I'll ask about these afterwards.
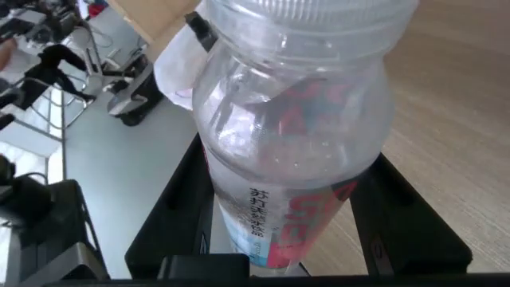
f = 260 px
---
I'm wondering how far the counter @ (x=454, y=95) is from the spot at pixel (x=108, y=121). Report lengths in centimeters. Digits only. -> 280.7
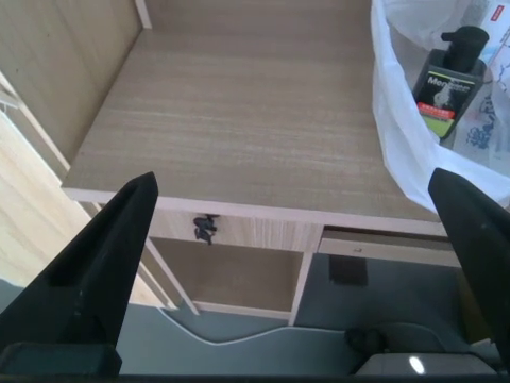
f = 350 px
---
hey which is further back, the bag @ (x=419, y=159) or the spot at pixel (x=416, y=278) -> spot at pixel (x=416, y=278)
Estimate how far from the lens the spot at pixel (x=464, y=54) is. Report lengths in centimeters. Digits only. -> 37.2
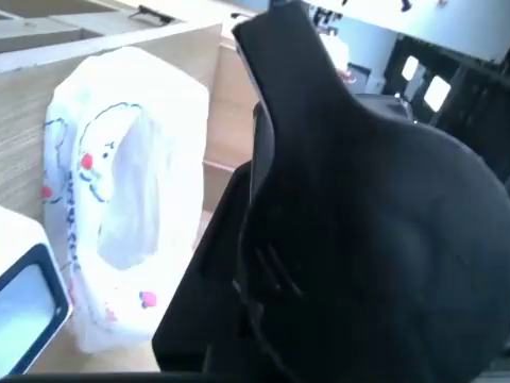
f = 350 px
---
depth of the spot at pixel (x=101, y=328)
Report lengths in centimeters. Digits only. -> 41.5
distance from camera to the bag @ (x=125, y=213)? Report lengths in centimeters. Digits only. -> 51.1
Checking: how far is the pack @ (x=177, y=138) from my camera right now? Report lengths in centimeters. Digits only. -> 44.5
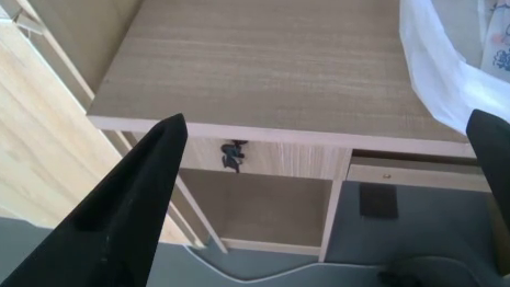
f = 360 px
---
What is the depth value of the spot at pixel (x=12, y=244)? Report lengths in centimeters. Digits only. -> 118.6
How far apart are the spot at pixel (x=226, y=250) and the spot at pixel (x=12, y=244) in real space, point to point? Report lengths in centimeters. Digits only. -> 66.5
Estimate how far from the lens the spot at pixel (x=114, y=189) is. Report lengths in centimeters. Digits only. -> 9.9
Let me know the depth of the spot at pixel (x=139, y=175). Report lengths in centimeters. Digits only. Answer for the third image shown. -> 49.0
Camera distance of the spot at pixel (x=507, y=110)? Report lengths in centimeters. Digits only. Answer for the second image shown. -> 43.1
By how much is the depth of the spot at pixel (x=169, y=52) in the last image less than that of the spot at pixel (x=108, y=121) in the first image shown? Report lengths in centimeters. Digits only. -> 206.3
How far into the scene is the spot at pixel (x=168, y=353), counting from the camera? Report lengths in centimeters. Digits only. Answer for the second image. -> 99.8
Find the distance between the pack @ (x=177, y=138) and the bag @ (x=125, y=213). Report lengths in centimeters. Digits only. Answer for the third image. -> 14.7
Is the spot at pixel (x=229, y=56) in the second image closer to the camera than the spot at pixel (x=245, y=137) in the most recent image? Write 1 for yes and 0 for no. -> 0
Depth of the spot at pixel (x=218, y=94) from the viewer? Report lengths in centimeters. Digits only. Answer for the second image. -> 51.5
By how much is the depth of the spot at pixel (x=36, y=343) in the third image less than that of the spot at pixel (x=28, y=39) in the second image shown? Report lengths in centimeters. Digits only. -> 9.1
